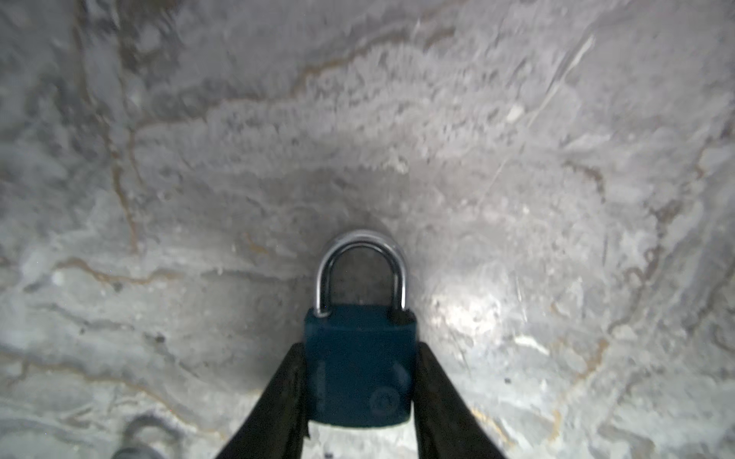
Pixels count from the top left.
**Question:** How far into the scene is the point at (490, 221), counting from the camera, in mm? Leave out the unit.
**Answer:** 89

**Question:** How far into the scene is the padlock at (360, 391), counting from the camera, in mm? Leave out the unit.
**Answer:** 81

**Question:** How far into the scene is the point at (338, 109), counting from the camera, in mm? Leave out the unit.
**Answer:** 83

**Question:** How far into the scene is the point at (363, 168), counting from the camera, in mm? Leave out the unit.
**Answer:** 86

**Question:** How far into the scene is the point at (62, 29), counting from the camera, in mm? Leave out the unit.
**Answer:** 80

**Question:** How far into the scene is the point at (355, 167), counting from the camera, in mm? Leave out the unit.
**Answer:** 86

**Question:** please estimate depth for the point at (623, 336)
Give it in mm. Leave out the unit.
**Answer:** 96

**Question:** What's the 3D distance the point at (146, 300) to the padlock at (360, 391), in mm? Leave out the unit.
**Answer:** 82

